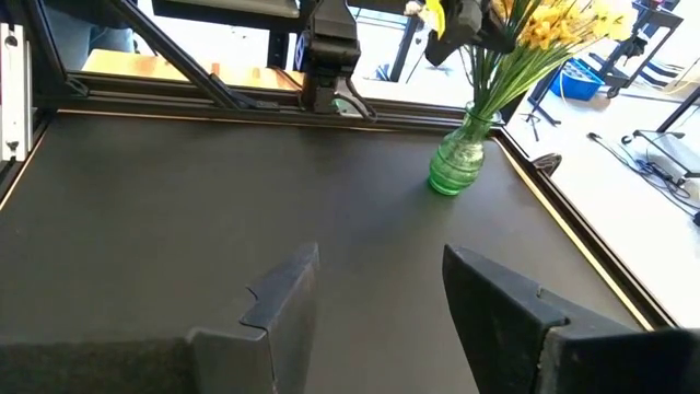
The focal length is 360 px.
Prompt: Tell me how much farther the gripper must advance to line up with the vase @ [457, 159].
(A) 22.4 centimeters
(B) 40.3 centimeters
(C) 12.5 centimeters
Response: B

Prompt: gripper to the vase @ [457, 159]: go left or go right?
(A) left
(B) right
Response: B

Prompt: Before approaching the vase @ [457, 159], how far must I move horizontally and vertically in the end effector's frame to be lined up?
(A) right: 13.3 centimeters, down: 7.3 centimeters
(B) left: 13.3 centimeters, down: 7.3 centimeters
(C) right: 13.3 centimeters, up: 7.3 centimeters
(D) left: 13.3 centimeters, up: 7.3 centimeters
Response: A

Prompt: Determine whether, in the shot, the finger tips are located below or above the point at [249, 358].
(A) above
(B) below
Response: A

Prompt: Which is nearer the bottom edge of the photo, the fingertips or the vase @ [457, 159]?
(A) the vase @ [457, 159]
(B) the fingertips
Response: B

